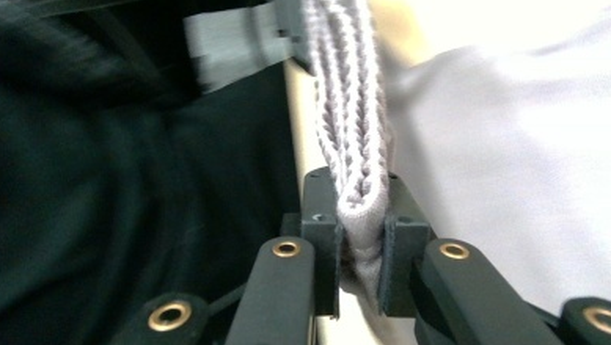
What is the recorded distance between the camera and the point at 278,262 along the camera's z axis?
68 mm

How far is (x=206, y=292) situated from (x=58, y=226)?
109mm

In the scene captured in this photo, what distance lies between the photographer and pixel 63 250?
219 millimetres

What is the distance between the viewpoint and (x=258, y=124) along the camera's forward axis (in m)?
0.340

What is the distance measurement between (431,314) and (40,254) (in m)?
0.236

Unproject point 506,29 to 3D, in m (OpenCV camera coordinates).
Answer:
(0.135, -0.097, 0.223)

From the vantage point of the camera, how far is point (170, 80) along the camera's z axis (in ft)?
1.487

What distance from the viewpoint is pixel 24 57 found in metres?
0.248

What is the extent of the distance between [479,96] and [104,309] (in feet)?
0.904

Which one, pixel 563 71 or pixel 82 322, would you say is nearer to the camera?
pixel 563 71

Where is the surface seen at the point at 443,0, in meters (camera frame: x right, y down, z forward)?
(0.106, -0.132, 0.255)

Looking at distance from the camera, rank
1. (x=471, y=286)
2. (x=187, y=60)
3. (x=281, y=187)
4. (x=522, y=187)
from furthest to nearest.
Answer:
(x=187, y=60) > (x=281, y=187) > (x=522, y=187) > (x=471, y=286)

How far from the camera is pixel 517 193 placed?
163 mm

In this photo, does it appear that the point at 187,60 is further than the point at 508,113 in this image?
Yes

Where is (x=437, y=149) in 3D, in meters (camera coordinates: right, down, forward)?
(0.073, -0.013, 0.187)

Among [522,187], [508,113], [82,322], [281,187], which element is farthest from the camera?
[281,187]

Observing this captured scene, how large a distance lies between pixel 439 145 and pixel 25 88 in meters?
0.292

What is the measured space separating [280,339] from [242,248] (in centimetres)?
25.7

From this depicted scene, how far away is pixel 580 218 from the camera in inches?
5.91

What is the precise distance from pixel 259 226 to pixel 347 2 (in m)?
0.236

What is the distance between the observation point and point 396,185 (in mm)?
95

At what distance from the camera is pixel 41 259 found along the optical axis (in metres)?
0.212

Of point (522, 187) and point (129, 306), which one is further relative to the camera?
point (129, 306)
